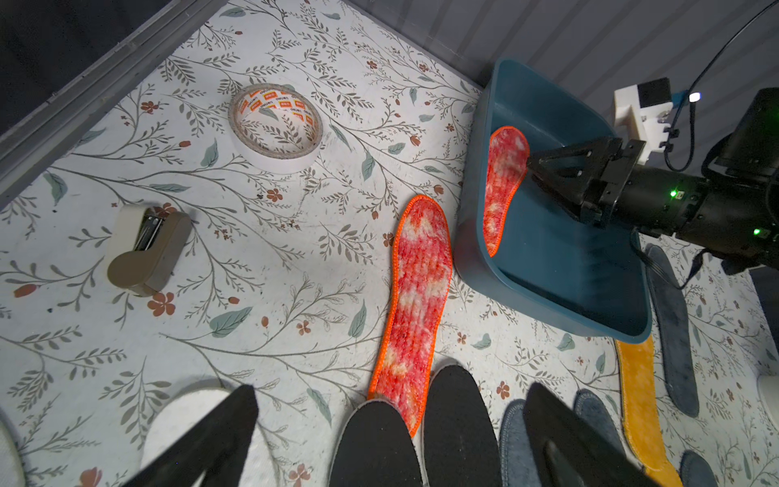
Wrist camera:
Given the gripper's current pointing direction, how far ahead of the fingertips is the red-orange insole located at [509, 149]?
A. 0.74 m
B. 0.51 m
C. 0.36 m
C.
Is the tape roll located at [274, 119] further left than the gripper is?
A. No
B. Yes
B.
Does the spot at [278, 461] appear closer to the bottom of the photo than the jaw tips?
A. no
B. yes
B.
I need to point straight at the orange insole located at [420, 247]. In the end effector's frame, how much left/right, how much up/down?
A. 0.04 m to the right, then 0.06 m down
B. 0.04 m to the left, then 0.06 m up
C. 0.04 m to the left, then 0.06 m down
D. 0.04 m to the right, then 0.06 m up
A.
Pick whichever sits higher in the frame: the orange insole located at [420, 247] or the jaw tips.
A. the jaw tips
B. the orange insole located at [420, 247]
B.
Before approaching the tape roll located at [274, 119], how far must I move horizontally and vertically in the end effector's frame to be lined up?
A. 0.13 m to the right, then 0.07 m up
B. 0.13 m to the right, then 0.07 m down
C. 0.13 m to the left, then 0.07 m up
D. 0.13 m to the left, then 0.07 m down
C.
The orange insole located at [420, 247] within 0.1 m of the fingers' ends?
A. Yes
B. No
B.
